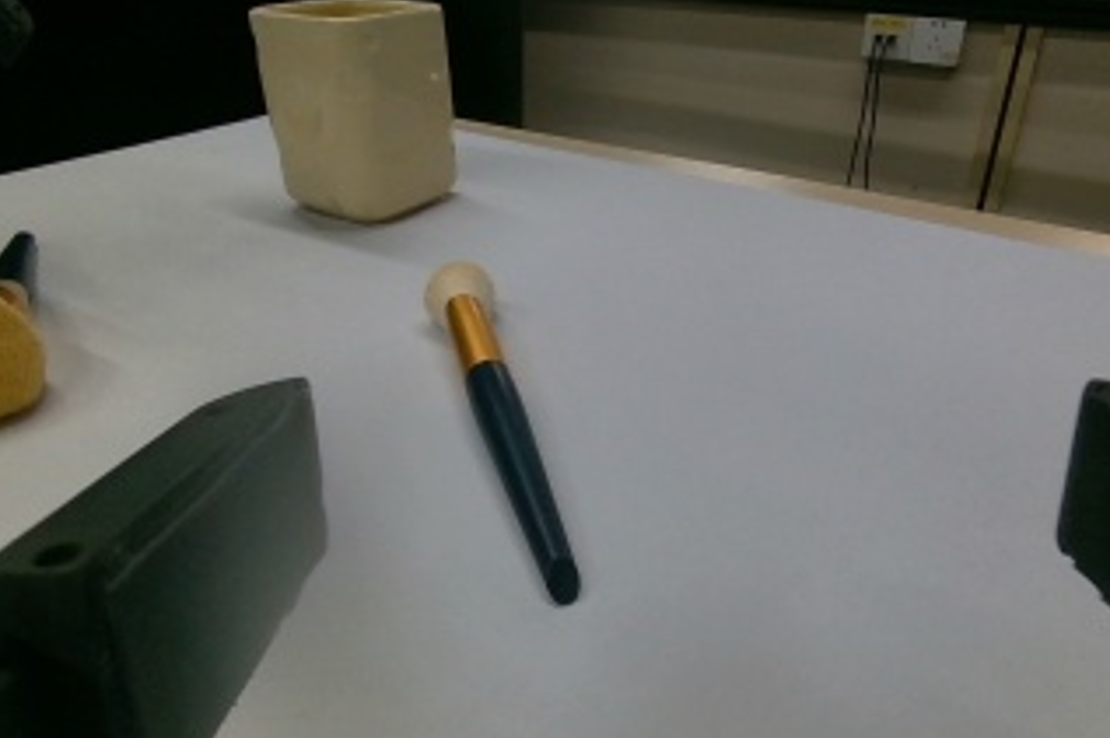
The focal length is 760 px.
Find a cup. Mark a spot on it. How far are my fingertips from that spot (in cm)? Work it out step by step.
Where the fingertips would meet: pixel (682, 396), depth: about 11.2 cm
Cup: pixel (351, 50), depth: about 37.5 cm
Forward = object depth - fingertip depth = 37.5 - 11.2 = 26.3 cm
Right of the fingertips: about -14.2 cm
Down from the fingertips: about -15.6 cm
Distance = sqrt(forward^2 + right^2 + down^2) = sqrt(26.3^2 + (-14.2)^2 + (-15.6)^2) = 33.7 cm
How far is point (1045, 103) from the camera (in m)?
1.32
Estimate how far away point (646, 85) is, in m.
1.66
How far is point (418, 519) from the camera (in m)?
0.22
